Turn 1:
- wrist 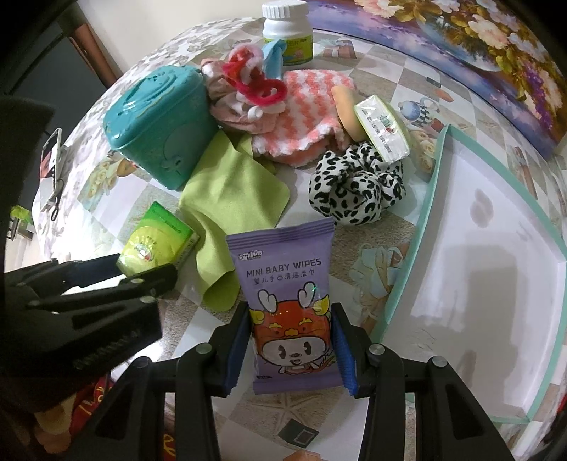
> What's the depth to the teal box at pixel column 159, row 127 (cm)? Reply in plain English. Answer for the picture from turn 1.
The distance between the lens and the teal box at pixel column 159, row 127 is 11.2 centimeters.
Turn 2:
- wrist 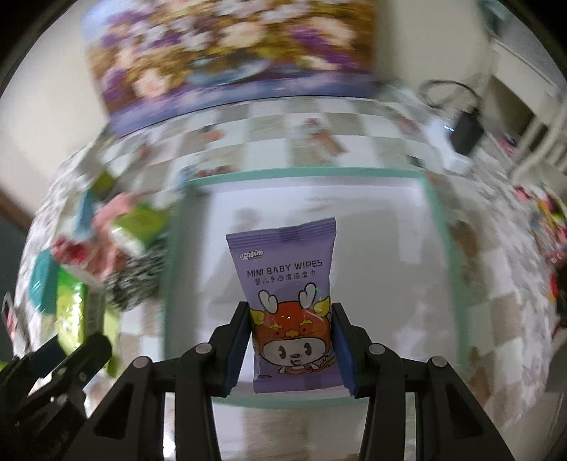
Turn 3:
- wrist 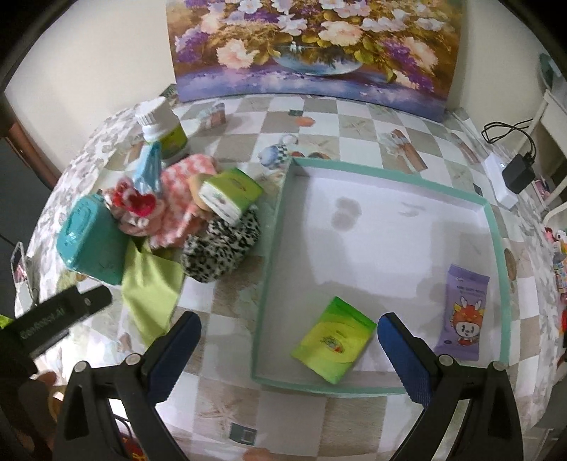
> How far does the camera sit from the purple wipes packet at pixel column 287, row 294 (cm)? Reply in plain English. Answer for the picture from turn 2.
The distance between the camera and the purple wipes packet at pixel column 287, row 294 comes out to 10.9 centimeters.
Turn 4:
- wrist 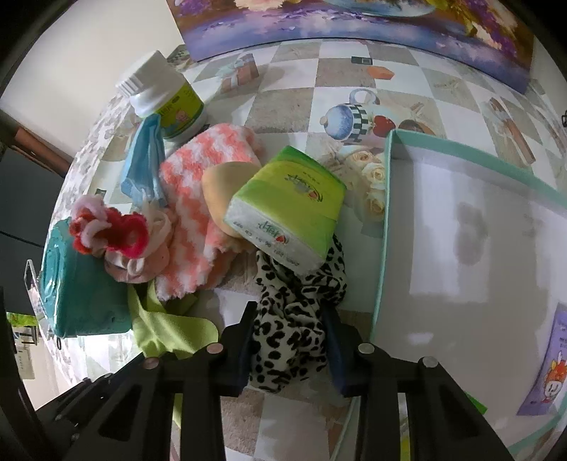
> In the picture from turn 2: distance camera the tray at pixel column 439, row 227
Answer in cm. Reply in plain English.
The range from the camera to the tray at pixel column 439, row 227 is 20.5 centimeters.
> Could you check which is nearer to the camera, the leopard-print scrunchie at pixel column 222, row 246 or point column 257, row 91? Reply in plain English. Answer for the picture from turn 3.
Comparing how far the leopard-print scrunchie at pixel column 222, row 246 and point column 257, row 91 are from the camera, the nearer is the leopard-print scrunchie at pixel column 222, row 246.
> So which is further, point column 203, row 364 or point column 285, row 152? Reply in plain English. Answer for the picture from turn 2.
Between point column 203, row 364 and point column 285, row 152, the more distant from the lens is point column 285, row 152.
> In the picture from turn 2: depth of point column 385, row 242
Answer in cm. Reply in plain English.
The distance between the lens and point column 385, row 242 is 22.0 centimeters.
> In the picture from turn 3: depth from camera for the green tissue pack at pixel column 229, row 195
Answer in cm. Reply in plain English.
Looking through the camera, the green tissue pack at pixel column 229, row 195 is about 19.1 centimeters away.
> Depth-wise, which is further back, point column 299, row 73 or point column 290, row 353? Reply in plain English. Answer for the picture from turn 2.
Of point column 299, row 73 and point column 290, row 353, the one farther from the camera is point column 299, row 73.
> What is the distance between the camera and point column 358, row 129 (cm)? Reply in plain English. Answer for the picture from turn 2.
The camera sees point column 358, row 129 at a depth of 29.5 centimeters.
